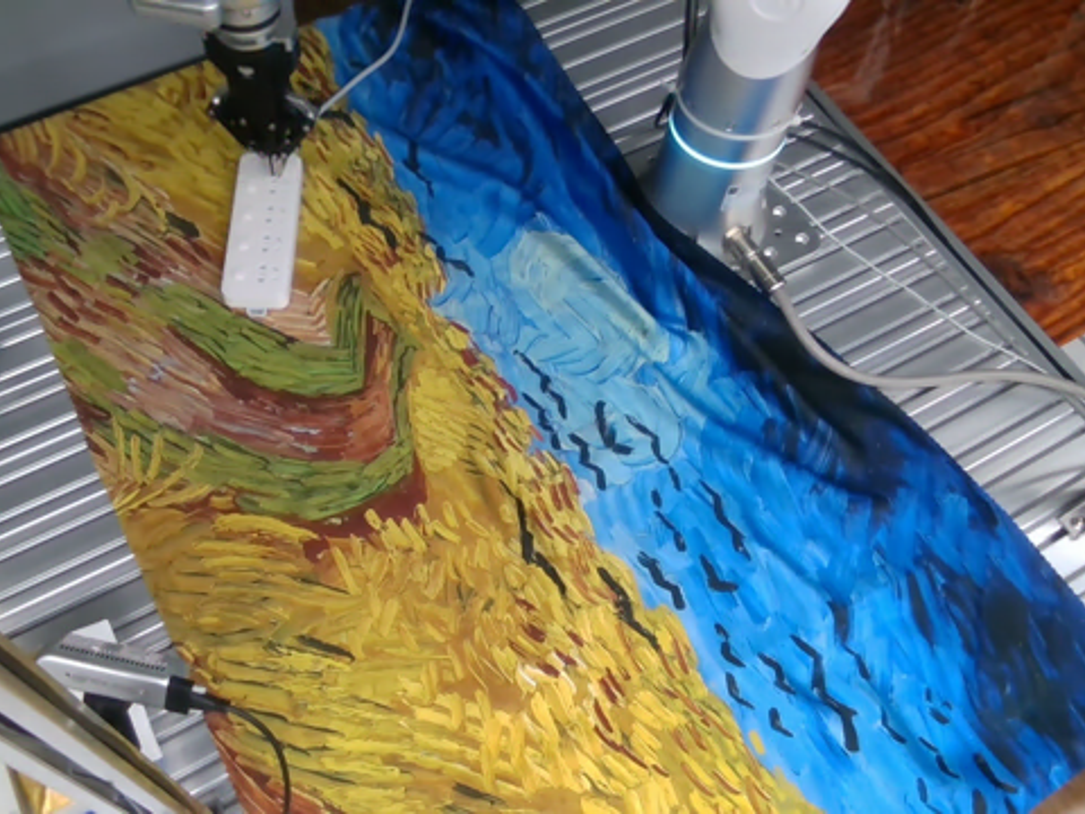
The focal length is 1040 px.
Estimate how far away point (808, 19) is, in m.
0.902
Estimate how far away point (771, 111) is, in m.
1.016
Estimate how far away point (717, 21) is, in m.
0.943
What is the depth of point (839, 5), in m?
0.891
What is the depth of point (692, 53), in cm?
102.2
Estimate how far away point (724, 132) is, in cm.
104.3
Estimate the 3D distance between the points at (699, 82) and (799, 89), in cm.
9.5
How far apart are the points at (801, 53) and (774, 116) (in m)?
0.084
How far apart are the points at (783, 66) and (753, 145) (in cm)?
10.7
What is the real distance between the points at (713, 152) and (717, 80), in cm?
9.1
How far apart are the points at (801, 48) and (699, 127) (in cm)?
14.0
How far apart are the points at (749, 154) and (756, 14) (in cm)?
18.2
